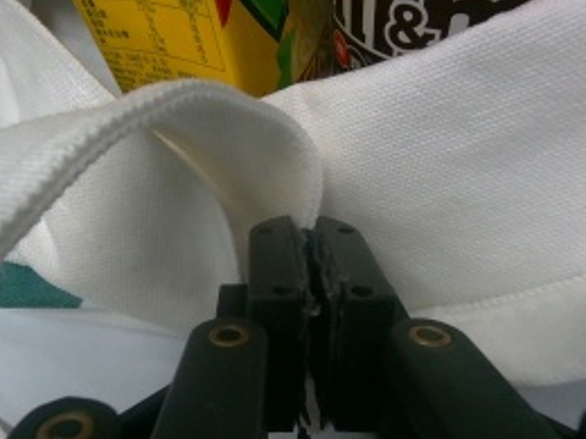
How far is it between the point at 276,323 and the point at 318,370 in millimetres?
14

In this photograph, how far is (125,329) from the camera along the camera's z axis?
0.456 feet

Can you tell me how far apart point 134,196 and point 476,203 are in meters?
0.076

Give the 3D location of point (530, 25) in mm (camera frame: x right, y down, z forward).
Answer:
(42, -35, 92)

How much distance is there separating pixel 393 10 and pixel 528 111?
3.4 centimetres

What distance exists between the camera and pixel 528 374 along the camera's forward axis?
0.115 meters

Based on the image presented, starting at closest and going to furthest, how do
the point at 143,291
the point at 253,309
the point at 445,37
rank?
1. the point at 253,309
2. the point at 445,37
3. the point at 143,291

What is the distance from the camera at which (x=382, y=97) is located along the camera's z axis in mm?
106

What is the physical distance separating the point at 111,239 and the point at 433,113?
77mm

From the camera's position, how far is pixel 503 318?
0.122 meters

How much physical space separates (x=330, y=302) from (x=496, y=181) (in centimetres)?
5.3

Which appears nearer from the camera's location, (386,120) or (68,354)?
(386,120)

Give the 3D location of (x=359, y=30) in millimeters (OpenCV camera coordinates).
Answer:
(15, -43, 116)

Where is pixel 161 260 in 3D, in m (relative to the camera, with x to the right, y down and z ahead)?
(-0.032, 0.010, 0.116)

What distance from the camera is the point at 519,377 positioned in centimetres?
11.3

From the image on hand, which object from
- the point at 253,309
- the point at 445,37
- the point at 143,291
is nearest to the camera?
the point at 253,309

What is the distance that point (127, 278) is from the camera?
119 mm

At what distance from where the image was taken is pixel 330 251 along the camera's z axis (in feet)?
0.296

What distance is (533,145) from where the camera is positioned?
10.5cm

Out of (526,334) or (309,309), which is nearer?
(309,309)

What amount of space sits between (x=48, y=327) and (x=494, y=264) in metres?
0.124

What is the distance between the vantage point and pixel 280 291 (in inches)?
3.13

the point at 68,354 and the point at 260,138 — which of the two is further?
the point at 68,354
